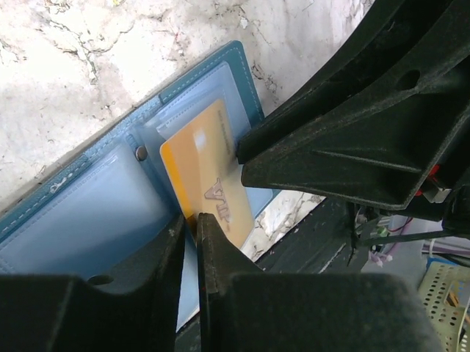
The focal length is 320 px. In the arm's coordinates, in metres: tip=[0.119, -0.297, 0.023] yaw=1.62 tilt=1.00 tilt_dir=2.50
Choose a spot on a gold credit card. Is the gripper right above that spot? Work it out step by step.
Gold credit card: pixel (198, 157)
Where the gripper would land: (178, 215)
Gap right in the image ≈ 0.009 m
Gap up in the image ≈ 0.029 m
Image right, in the arm's axes = (cos(yaw), sin(yaw)) = (cos(1.62), sin(1.62)) = (-0.049, 0.999)
Image up, in the arm's axes = (-sin(yaw), cos(yaw)) = (-0.999, -0.049)
Move = gap right × image right + gap up × image up = 0.009 × (-0.049, 0.999) + 0.029 × (-0.999, -0.049) = (-0.029, 0.008) m
New position = tip + move = (0.119, -0.297) + (-0.029, 0.008) = (0.090, -0.289) m
Distance to move = √((-0.029)² + 0.008²) = 0.030 m
Lined up (within 0.02 m)? 0.030 ≥ 0.02, so no
